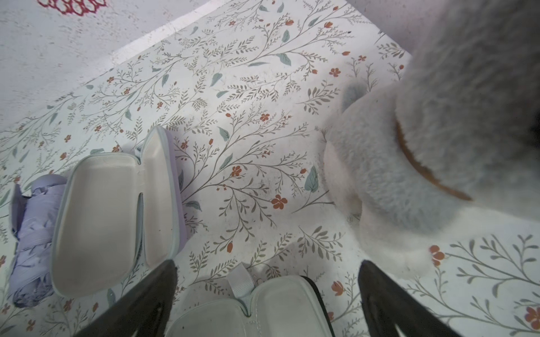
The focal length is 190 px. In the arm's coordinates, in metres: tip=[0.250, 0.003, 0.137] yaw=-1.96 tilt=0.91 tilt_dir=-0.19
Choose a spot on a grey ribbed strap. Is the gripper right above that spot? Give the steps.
Grey ribbed strap: at (239, 277)
Where the gripper would land: (297, 264)
Gap right in the image ≈ -0.066 m
Gap up in the image ≈ -0.014 m
Image right, in the arm's axes = (cos(yaw), sin(yaw)) = (cos(-1.96), sin(-1.96)) = (-0.379, -0.925)
Image up, in the arm's axes = (-sin(yaw), cos(yaw)) = (0.925, -0.379)
Move = gap right * image right + gap up * image up = -0.066 * (-0.379, -0.925) + (-0.014) * (0.925, -0.379) = (0.012, 0.066) m
New position = tip + move = (0.250, 0.003) + (0.012, 0.066) = (0.262, 0.069) m
Length of the move = sqrt(0.012^2 + 0.066^2) = 0.067 m
Lined up (within 0.02 m)? 0.067 >= 0.02, so no
